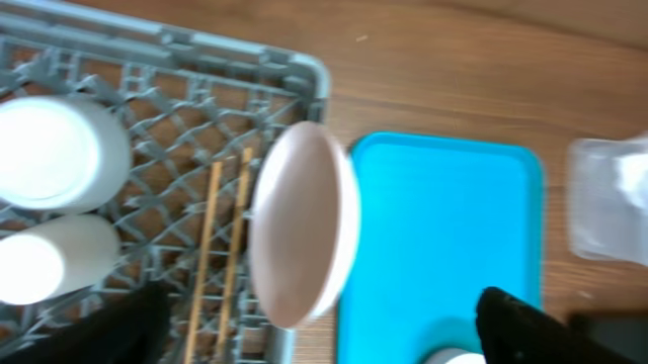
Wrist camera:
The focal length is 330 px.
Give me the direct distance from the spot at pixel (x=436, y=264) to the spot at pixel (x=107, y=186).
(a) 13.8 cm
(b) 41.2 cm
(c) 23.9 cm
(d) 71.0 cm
b
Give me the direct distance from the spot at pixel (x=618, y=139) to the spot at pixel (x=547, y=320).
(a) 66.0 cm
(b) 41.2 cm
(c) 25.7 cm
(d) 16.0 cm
a
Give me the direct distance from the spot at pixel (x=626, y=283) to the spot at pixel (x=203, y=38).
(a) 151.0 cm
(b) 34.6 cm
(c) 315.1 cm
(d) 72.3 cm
d
